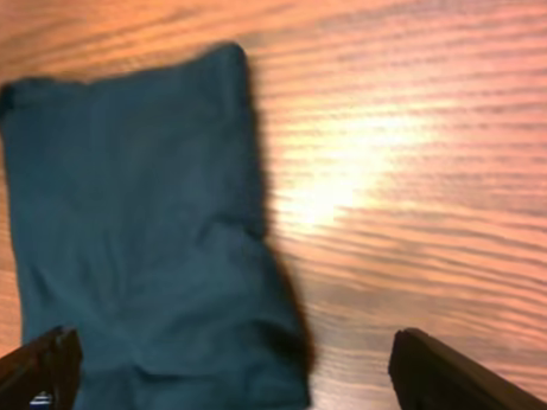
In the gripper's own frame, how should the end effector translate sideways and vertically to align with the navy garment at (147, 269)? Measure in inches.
Left by 2.1 in; down by 2.3 in.
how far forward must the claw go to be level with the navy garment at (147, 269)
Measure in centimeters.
Around 12.2 cm.
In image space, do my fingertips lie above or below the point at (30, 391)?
Above.
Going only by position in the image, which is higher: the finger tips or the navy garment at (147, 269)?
The navy garment at (147, 269).
